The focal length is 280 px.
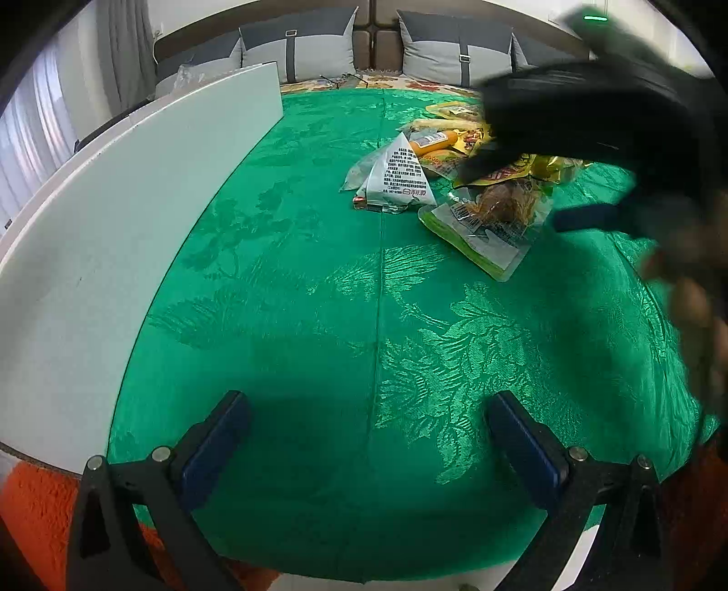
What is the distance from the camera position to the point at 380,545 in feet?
0.26

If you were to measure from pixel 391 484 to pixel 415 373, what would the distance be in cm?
5.0

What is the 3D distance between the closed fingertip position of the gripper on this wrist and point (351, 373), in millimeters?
14

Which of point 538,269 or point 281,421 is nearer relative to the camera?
point 281,421

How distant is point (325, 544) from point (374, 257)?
0.15 meters

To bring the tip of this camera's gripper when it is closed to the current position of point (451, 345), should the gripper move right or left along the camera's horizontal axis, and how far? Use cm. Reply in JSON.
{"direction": "right", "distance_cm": 4.0}

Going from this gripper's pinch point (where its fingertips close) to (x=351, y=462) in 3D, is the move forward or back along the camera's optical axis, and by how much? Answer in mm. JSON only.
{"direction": "back", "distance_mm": 31}

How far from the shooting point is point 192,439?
7.1 centimetres

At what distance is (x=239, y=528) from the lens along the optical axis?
0.08m

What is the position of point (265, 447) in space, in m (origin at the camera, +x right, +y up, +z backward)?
(-0.042, -0.056, -0.102)

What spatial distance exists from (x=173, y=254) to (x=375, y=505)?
0.20m

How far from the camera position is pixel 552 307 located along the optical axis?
0.466ft

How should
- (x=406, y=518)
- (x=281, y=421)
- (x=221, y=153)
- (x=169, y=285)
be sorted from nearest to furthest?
(x=406, y=518) → (x=281, y=421) → (x=169, y=285) → (x=221, y=153)

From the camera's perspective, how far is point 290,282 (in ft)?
0.50

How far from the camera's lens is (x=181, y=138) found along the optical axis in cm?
14.4

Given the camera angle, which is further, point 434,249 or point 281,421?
point 434,249

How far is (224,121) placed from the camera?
0.20 metres

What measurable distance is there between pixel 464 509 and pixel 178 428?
0.432 feet

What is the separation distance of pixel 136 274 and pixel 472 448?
8.04 inches

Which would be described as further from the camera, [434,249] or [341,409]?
[434,249]

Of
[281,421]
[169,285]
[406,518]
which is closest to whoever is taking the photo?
[406,518]

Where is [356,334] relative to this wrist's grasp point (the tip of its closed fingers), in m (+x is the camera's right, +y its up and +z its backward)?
(-0.005, 0.024, -0.003)

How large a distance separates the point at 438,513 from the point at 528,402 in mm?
65

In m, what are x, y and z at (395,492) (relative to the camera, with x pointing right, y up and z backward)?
(0.011, -0.070, -0.092)

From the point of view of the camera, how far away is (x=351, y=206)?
0.19m

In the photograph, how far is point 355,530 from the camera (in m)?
0.08

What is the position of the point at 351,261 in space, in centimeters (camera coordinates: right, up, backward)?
(-0.9, 2.9, -16.0)
